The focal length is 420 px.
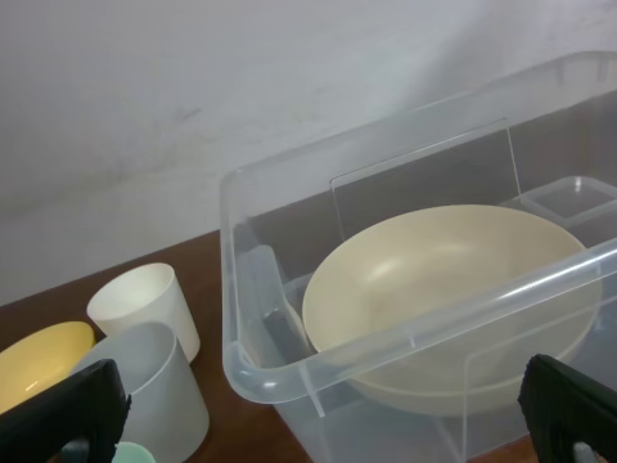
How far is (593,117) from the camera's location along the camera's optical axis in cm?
40.6

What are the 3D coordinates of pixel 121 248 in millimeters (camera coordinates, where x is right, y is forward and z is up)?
(-271, 617, -25)

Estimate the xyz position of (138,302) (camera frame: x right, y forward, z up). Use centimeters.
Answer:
(-15.7, 39.2, -6.6)

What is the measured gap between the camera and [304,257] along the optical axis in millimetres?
433

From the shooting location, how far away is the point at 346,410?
0.186 metres

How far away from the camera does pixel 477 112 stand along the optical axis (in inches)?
15.81

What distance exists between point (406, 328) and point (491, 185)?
334 mm

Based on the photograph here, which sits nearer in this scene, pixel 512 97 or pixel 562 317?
pixel 562 317

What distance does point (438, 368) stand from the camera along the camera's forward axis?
18.5 cm

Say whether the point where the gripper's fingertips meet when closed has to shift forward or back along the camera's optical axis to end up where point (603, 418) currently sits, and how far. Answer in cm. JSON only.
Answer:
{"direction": "back", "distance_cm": 2.8}

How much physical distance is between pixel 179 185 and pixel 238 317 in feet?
1.429

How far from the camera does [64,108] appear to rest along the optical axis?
533 mm

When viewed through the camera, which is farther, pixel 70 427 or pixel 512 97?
pixel 512 97

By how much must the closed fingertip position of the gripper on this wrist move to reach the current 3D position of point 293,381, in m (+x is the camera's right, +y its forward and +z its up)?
(-0.009, 0.061, -0.022)

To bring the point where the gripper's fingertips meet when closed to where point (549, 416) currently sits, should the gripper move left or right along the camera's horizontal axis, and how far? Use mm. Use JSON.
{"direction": "right", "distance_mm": 46}

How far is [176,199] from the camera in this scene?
0.602 meters

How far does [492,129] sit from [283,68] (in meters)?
0.283

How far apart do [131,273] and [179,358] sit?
0.142 m

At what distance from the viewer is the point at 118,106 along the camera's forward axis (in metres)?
0.540

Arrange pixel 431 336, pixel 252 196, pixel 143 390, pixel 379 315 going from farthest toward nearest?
pixel 252 196 → pixel 379 315 → pixel 143 390 → pixel 431 336

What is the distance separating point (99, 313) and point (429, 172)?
333 mm

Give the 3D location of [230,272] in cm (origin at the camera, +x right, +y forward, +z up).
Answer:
(-4.3, 23.5, -2.3)

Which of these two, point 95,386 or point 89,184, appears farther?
point 89,184

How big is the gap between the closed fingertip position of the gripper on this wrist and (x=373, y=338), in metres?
0.066

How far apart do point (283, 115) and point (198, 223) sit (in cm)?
19.9

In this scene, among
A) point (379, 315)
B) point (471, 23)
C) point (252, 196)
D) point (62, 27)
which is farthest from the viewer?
point (471, 23)

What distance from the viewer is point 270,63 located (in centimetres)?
54.9
